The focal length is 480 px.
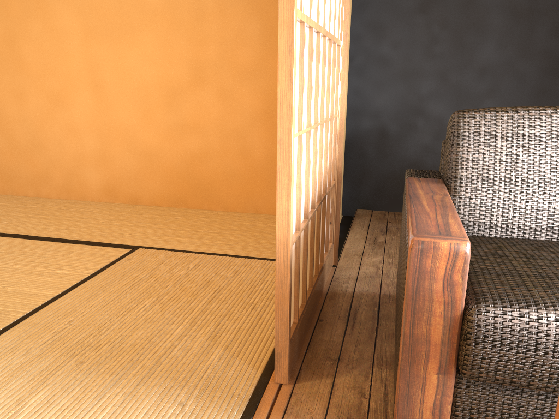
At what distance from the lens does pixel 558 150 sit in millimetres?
1478

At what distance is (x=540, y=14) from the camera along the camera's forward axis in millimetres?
2802

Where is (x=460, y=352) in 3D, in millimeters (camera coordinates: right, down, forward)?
(386, 285, 1033)

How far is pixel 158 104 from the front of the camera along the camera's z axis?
3.18 m

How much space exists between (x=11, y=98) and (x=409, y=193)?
314 cm

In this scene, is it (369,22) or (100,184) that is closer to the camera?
(369,22)

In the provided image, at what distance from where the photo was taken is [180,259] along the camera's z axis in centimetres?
236

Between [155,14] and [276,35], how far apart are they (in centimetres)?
79

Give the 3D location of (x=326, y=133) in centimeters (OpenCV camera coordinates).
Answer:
(18, -33, 186)

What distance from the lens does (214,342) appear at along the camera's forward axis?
5.30 feet

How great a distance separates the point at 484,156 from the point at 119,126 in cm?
251

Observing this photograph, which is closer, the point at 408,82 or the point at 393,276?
the point at 393,276

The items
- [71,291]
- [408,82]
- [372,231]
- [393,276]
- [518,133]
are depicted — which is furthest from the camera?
[408,82]

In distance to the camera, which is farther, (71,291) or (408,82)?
(408,82)

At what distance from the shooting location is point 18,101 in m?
3.42

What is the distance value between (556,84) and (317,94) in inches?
80.5

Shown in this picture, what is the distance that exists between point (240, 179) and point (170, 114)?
0.63 metres

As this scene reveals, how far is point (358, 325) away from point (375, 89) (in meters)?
1.88

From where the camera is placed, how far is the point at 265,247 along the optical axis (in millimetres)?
2549

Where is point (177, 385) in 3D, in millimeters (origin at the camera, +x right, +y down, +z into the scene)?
(-290, 475, 1379)

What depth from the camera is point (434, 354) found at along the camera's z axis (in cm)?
106

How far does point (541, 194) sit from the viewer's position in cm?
147

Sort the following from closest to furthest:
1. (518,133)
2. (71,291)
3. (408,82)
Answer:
(518,133) → (71,291) → (408,82)
